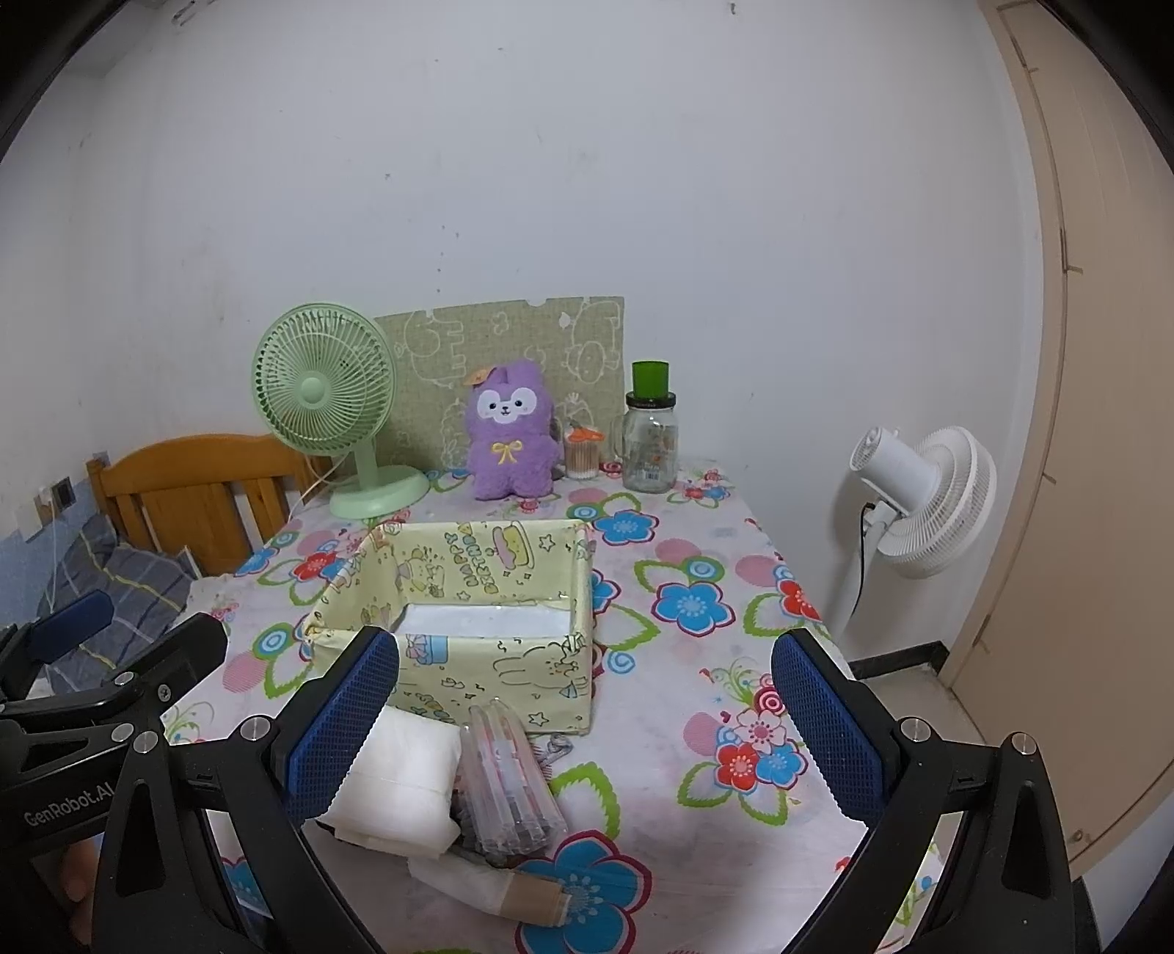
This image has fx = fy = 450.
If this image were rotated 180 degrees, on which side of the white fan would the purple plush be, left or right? right
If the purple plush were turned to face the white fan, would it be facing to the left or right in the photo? right
